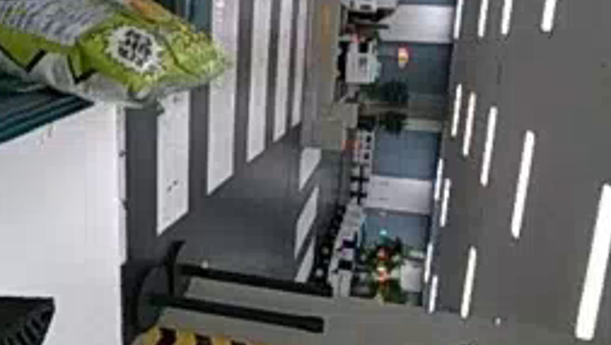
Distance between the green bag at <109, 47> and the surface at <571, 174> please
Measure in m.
Straight line: 5.19 m.

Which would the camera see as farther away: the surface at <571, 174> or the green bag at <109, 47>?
The surface at <571, 174> is further.

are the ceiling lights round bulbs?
No, the ceiling lights are long narrow strips.

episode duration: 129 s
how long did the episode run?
The episode ran for 129 s.

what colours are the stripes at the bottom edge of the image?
yellow and black

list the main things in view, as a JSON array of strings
["shiny printed bag", "ceiling lights", "plants", "floor", "striped edging", "windows"]

